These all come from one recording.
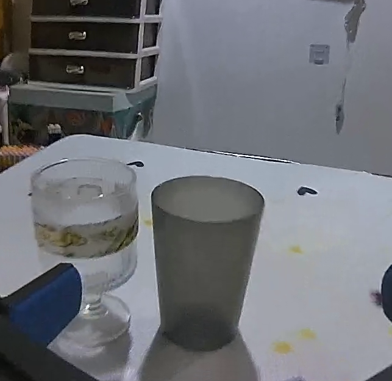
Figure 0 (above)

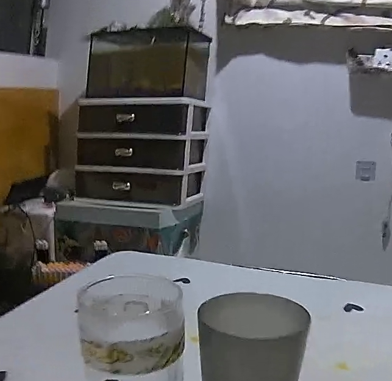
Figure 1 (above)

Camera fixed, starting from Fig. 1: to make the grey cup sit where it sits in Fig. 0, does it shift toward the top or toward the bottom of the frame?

Toward the top

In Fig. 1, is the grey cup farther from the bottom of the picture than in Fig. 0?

No

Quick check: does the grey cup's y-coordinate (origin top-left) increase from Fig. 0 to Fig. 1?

Yes

